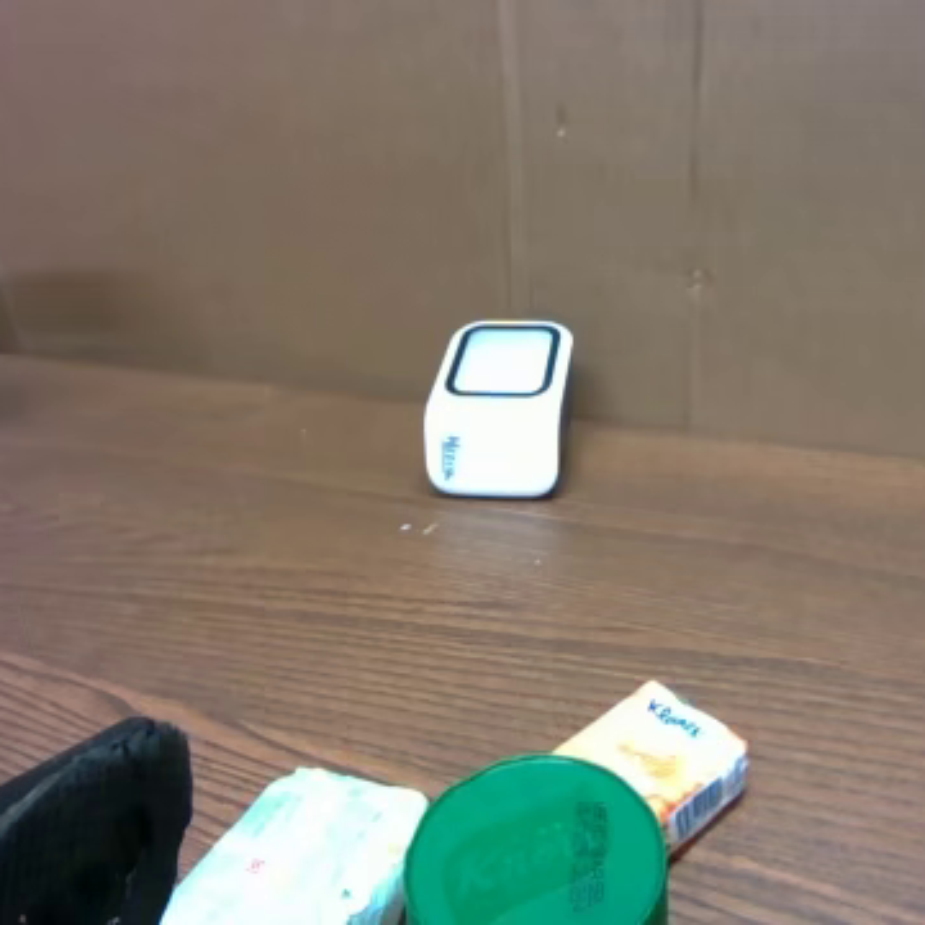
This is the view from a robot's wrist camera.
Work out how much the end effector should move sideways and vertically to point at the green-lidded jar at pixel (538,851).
To point right at the green-lidded jar at pixel (538,851), I need to shift 12 mm left and 103 mm down.
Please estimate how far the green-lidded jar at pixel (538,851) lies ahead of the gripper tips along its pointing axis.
Moving straight along its axis, the tool tip reaches the level of the green-lidded jar at pixel (538,851) after 75 mm.
